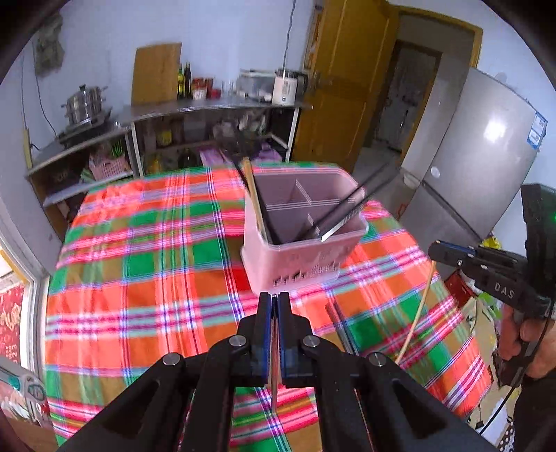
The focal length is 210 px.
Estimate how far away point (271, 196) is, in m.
0.28
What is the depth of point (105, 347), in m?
0.19
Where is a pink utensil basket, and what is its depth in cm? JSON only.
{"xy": [305, 267], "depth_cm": 27.7}
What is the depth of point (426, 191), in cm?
93.8
